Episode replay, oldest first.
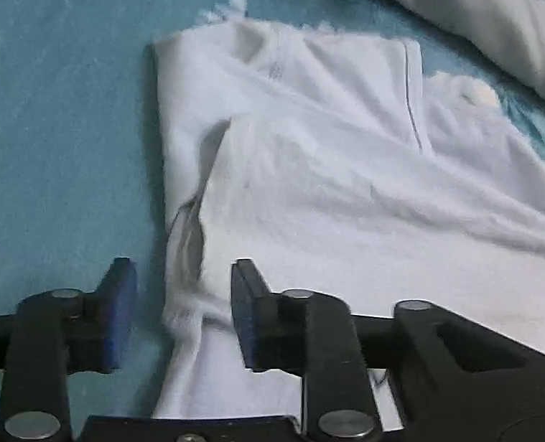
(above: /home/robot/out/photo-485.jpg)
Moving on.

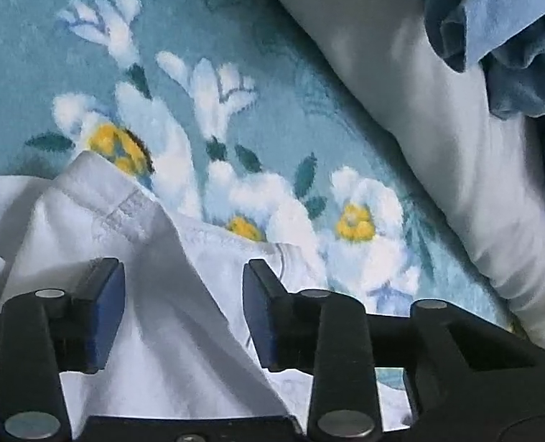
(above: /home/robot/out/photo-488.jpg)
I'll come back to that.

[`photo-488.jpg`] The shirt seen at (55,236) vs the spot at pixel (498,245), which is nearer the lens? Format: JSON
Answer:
{"result": "shirt seen at (55,236)"}
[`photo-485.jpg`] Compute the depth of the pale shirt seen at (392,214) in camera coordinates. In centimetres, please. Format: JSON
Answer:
{"result_cm": 26}
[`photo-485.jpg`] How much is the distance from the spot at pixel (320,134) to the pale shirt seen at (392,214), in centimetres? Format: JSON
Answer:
{"result_cm": 5}
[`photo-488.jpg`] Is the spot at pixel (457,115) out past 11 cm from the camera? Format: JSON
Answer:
{"result": true}
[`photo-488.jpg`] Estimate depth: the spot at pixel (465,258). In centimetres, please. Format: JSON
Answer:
{"result_cm": 36}
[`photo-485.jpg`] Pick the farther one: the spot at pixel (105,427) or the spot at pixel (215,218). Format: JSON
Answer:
{"result": "spot at pixel (215,218)"}
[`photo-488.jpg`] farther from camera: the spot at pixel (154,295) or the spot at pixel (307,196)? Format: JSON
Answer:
{"result": "spot at pixel (307,196)"}
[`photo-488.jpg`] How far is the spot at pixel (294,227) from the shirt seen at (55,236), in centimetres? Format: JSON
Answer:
{"result_cm": 13}
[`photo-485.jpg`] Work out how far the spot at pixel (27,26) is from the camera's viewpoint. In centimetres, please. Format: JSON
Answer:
{"result_cm": 21}
